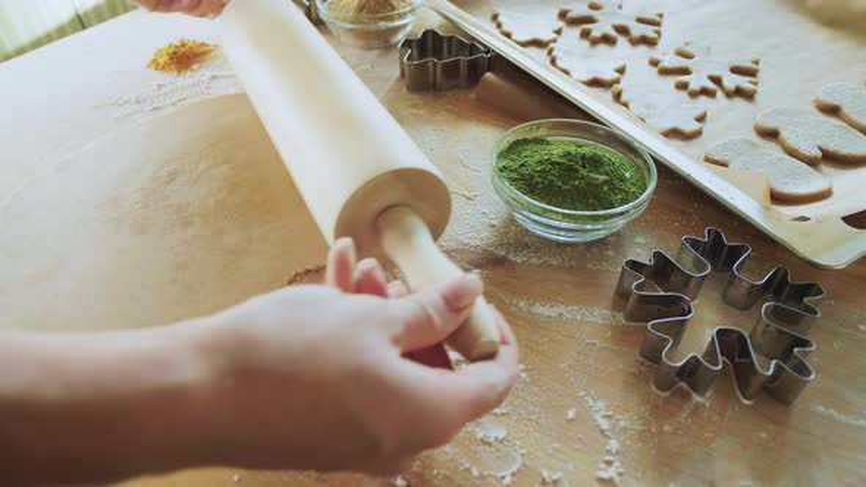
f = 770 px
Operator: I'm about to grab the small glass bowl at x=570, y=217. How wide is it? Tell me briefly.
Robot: roughly 8.3 cm
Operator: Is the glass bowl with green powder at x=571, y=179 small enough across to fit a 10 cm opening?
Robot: yes
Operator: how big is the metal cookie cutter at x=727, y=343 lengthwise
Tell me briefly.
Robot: About 10.3 cm.
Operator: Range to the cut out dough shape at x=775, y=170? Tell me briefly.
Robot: Maybe 44.3 cm.
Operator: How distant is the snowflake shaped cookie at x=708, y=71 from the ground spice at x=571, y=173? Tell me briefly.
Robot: 19.1 cm or so.
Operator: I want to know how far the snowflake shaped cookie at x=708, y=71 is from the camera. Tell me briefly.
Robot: Estimated at 52.9 cm.
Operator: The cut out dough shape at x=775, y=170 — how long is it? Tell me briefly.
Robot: Looks like 7.4 cm.
